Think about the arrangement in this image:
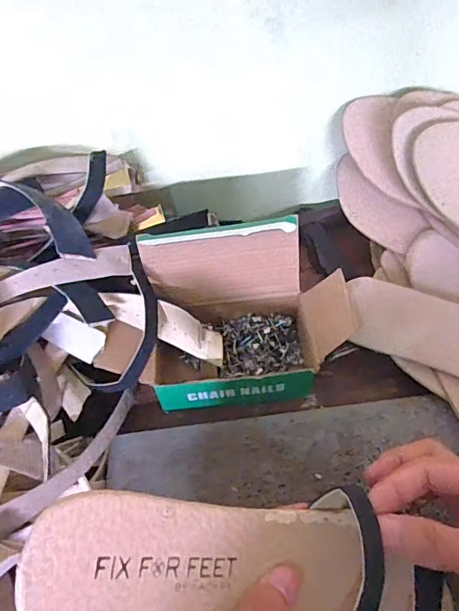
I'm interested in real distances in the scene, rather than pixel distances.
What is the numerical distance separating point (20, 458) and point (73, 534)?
0.14 metres

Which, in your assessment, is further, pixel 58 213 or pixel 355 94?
pixel 355 94

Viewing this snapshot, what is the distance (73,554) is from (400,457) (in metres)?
0.19

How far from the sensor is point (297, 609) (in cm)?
23.2

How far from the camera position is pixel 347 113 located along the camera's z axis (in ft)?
1.30

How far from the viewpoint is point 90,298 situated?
32.2 cm

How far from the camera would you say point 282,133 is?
16.74 inches

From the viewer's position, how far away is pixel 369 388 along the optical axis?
1.237ft

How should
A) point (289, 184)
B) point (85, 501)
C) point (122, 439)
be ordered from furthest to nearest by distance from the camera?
1. point (289, 184)
2. point (122, 439)
3. point (85, 501)

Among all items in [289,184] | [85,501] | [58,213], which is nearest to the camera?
[85,501]

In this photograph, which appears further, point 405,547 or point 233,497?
point 233,497

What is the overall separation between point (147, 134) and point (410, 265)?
25.1cm

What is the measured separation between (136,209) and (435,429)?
0.973 ft

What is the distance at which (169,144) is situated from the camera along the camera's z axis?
0.43 meters

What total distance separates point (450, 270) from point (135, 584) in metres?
0.31

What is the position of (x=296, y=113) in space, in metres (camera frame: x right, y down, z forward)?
(0.058, -0.167, 0.410)

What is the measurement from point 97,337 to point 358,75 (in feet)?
0.96

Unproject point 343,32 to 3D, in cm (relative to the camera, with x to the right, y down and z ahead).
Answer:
(8.5, -20.4, 35.3)

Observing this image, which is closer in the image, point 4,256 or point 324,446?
point 324,446

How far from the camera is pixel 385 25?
1.154 ft

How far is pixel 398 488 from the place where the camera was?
9.63 inches

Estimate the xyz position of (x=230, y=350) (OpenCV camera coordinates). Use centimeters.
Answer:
(0.1, 3.7, 39.1)

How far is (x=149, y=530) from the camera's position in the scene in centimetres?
20.1
